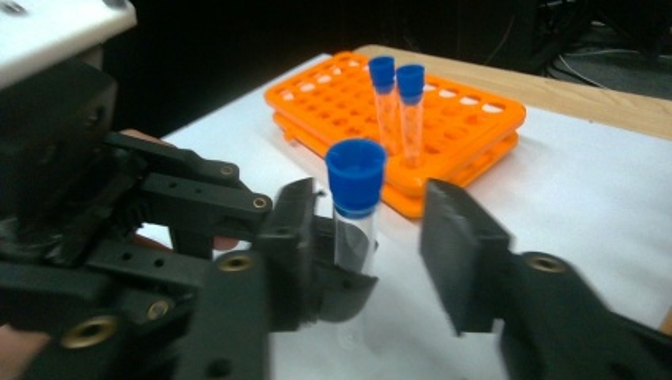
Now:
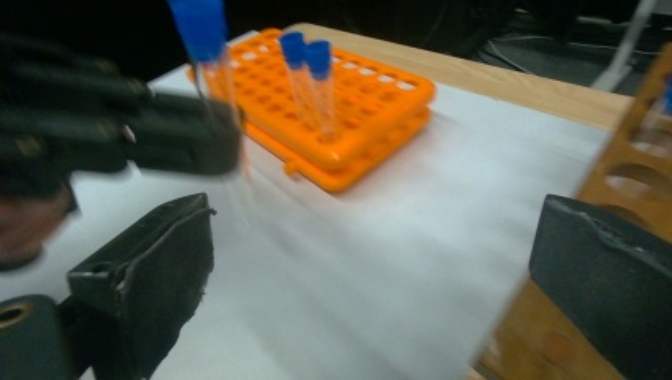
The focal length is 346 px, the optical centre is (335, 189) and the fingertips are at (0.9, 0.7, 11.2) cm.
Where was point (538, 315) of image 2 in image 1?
out of view
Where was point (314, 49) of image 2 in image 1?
[407, 74]
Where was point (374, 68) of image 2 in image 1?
[456, 91]
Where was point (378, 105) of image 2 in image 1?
[461, 128]
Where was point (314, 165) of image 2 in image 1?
[395, 190]
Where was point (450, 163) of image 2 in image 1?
[543, 192]
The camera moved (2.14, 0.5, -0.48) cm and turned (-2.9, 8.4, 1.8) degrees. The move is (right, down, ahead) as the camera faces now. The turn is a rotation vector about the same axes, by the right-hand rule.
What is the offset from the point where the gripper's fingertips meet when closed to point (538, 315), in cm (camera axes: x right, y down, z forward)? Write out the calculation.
Same point in image 1: out of view, so can't triangulate
Depth ≈ 10.9 cm
Right of the camera = (x - centre x) · depth / focal length = (538 - 335) · 10.9 / 346 = 6.4 cm
Down from the camera = (y - centre y) · depth / focal length = (315 - 189) · 10.9 / 346 = 4.0 cm
From the fingertips = (right, down, depth) - fingertips = (6.4, 4.0, 10.9) - (0.9, 0.7, 11.2) = (5.5, 3.3, -0.3) cm
Between the fingers? no
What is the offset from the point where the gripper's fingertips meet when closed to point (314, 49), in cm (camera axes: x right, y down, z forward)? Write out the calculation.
Same point in image 1: (407, 74)
Lens distortion: small
Without the rotation = (407, 74) rotated by (2.9, -8.4, -1.8) degrees = (352, 55)
Shift in x = 352 - 314 = 38 px
Pixels from centre = 352 - 335 = 17 px
Depth = (focal length · move right - pixels from centre · move ahead) / shift = (346 · 2.14 - 17 · (-0.48)) / 38 = (740.44 - (-8.16)) / 38 = 748.6 / 38 = 19.7 cm
Right of the camera = (x - centre x) · depth / focal length = (314 - 335) · 19.7 / 346 = -1.2 cm
Down from the camera = (y - centre y) · depth / focal length = (49 - 189) · 19.7 / 346 = -8.0 cm
From the fingertips = (right, down, depth) - fingertips = (-1.2, -8.0, 19.7) - (0.9, 0.7, 11.2) = (-2.1, -8.7, 8.5) cm
Between the fingers? no
